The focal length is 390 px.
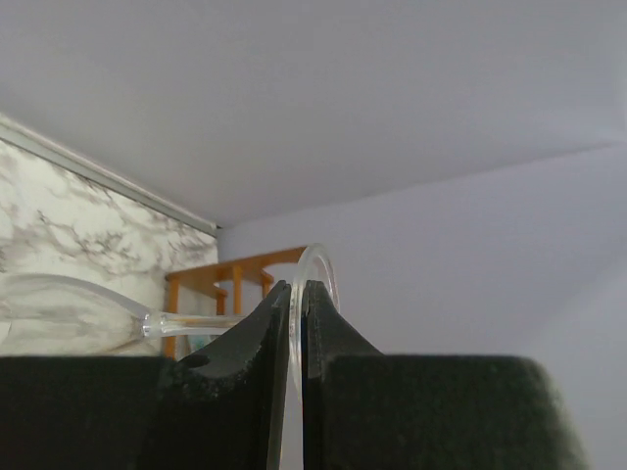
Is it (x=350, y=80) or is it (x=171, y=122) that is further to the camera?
(x=171, y=122)

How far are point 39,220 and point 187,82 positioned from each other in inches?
10.77

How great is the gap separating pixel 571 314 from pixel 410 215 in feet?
1.198

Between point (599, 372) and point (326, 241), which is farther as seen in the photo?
point (326, 241)

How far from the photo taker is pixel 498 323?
0.753m

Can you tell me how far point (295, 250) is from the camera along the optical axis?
66.0 cm

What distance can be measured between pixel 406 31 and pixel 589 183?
0.562 m

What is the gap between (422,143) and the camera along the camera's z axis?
70.2cm

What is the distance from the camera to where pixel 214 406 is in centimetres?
4.3

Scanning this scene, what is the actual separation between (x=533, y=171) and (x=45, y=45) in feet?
2.800

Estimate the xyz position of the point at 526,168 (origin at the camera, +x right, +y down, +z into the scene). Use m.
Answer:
(0.447, -0.152, 0.814)

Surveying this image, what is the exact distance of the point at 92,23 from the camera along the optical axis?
0.393 m

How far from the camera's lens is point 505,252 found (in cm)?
78.4

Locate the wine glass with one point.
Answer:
(317, 266)

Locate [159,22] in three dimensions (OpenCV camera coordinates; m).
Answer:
(-0.166, -0.230, 0.401)

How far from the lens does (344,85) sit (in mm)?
528

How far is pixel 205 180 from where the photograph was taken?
0.747 meters

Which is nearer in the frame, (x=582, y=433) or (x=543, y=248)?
(x=582, y=433)
